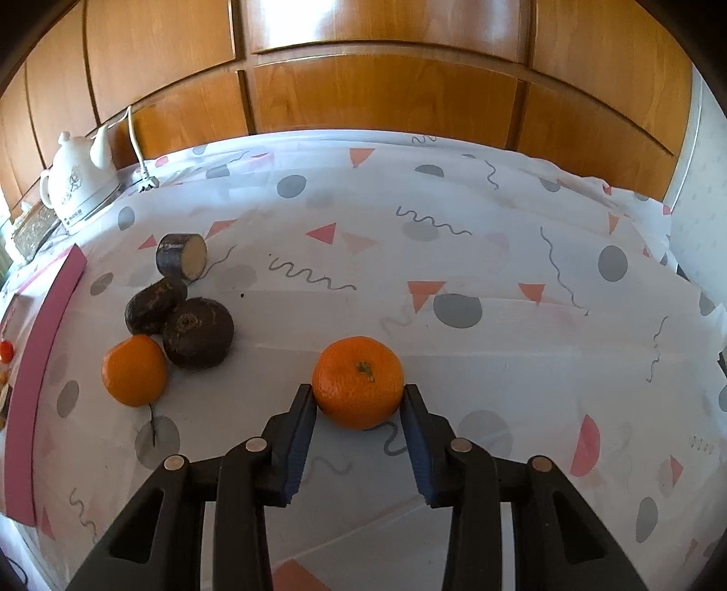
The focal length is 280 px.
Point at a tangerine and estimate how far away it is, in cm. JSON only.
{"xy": [358, 381], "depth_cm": 10.1}
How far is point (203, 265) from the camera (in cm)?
18.8
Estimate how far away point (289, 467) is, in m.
0.070
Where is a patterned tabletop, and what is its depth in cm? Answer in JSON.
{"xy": [454, 254], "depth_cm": 19.6}
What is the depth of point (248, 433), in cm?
11.6
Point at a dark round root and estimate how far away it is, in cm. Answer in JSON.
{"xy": [198, 333], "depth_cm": 12.8}
